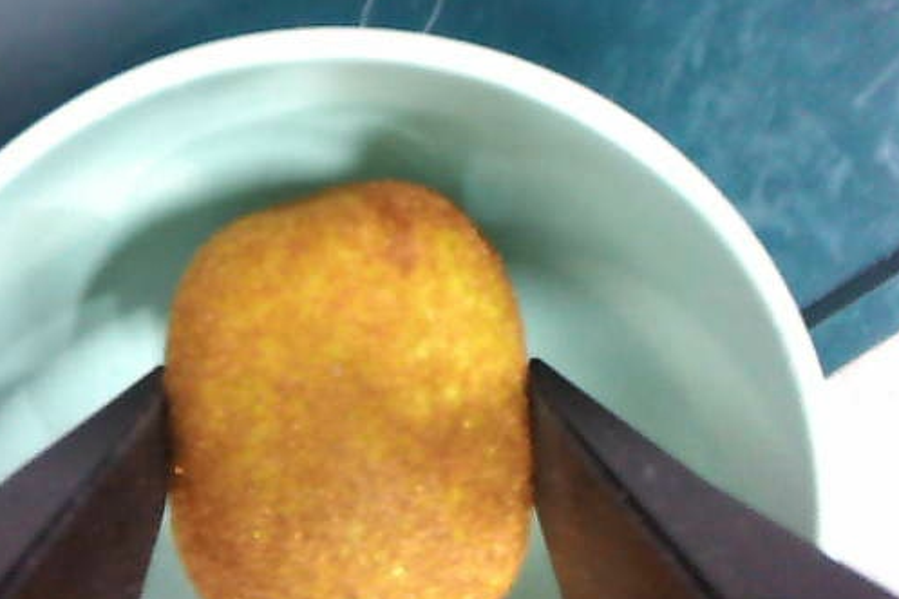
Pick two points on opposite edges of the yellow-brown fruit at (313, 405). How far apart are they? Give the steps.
Actual size: about 4.8 cm
Edge pixels: (170, 411), (526, 397)
Size in pixels = sqrt((526 - 170)^2 + (411 - 397)^2) = 356 px
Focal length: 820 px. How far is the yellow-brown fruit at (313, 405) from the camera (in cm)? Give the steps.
Depth = focal length * actual size / size in pixels = 820 * 4.8 / 356 = 11.1 cm
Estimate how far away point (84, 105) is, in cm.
9.5
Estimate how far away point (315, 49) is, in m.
0.097
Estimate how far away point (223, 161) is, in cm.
12.0
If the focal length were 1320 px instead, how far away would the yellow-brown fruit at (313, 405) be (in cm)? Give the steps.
Depth = focal length * actual size / size in pixels = 1320 * 4.8 / 356 = 17.8 cm
